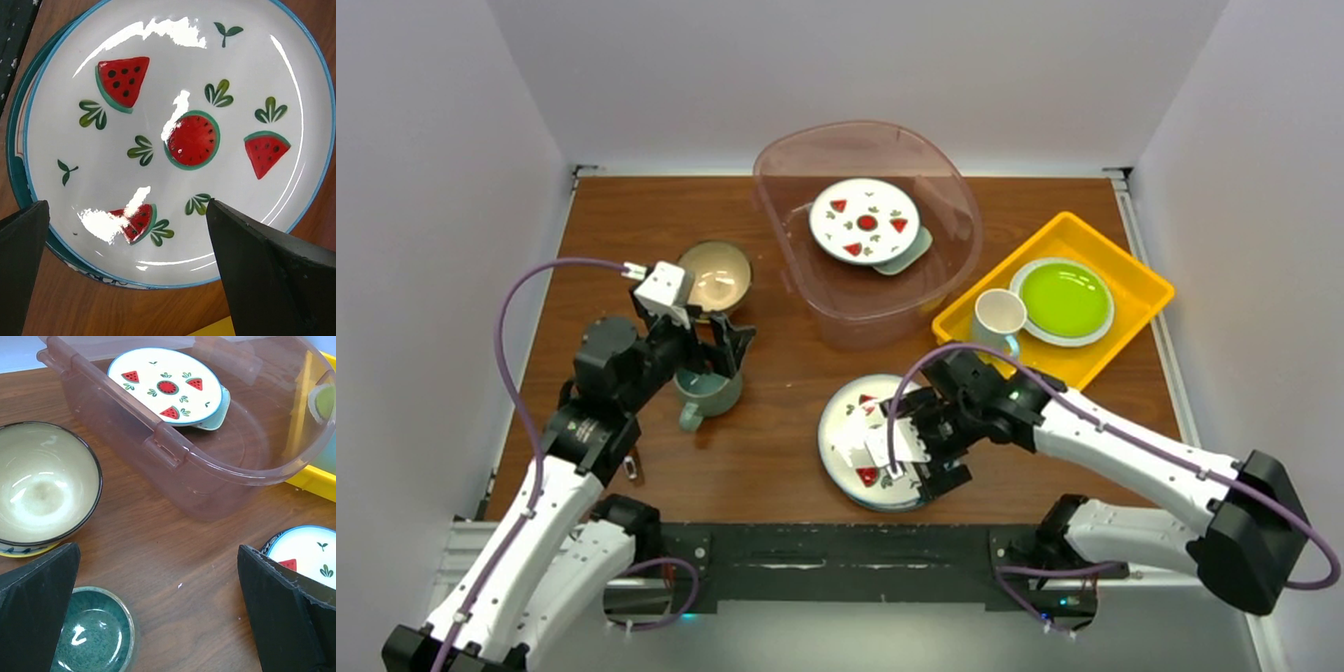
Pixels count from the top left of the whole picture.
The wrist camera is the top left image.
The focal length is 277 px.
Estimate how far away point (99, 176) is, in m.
0.189
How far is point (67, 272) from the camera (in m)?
0.236
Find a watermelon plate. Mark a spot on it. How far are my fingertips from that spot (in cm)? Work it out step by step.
Where the fingertips would meet: at (126, 205), depth: about 14.9 cm
Watermelon plate: at (180, 70), depth: about 17.4 cm
Ahead = object depth - fingertip depth = 17.4 - 14.9 = 2.5 cm
Right of the fingertips: about 3.4 cm
Down from the fingertips: about -8.3 cm
Straight-line distance = sqrt(ahead^2 + right^2 + down^2) = sqrt(2.5^2 + 3.4^2 + (-8.3)^2) = 9.3 cm
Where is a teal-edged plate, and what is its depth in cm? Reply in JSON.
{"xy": [17, 161], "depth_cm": 17.1}
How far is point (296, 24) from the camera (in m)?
0.163
